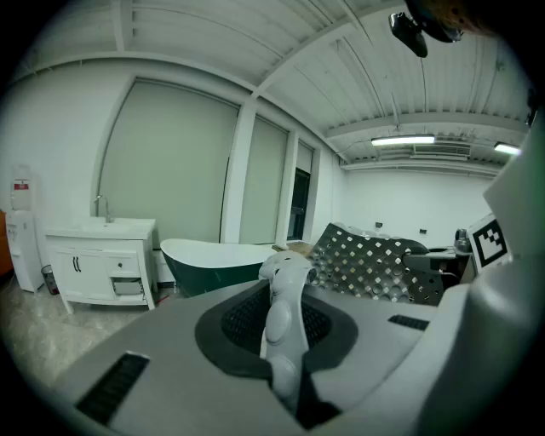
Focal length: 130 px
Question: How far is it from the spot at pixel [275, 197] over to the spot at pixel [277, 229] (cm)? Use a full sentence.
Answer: A straight line from the spot at pixel [275, 197] to the spot at pixel [277, 229] would be 58.2 cm long.

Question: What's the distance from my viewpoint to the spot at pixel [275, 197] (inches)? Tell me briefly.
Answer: The spot at pixel [275, 197] sits 86.9 in from the camera.

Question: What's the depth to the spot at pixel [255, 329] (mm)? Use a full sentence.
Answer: The range from the camera to the spot at pixel [255, 329] is 81 mm.

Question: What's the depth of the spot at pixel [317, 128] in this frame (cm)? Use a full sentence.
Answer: The camera is separated from the spot at pixel [317, 128] by 216.2 cm.

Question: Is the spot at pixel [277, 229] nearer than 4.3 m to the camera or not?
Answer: yes

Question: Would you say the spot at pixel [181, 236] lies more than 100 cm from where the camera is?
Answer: yes

